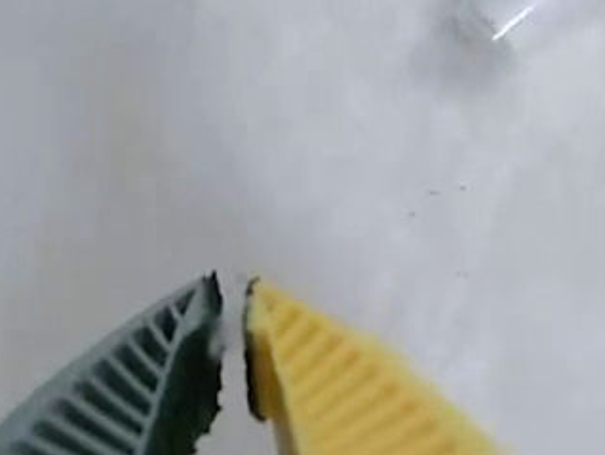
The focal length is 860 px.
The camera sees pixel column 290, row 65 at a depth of 19.4 cm.
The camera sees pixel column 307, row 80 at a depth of 19.2 cm.
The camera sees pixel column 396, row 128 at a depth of 18.4 cm.
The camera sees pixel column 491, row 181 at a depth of 17.6 cm.
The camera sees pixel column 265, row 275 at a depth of 18.2 cm.
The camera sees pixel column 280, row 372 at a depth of 11.4 cm.
